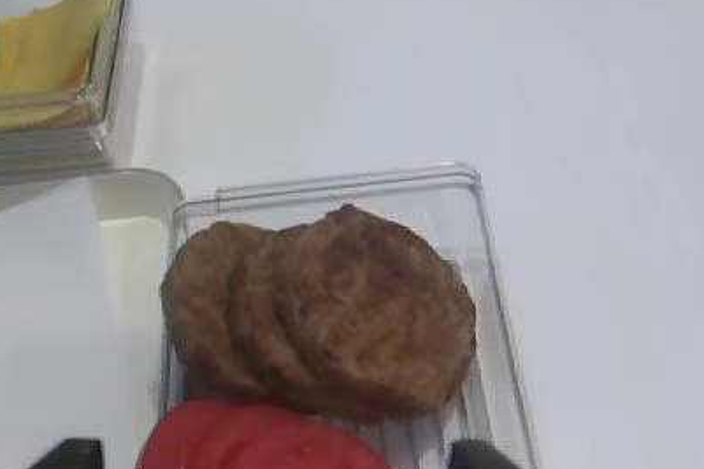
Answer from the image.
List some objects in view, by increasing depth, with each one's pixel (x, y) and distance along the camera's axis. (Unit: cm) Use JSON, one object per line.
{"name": "brown burger patty", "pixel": [255, 322], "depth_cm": 32.5}
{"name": "brown burger patty", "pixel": [193, 292], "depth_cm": 33.3}
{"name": "brown burger patty", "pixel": [374, 311], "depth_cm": 33.9}

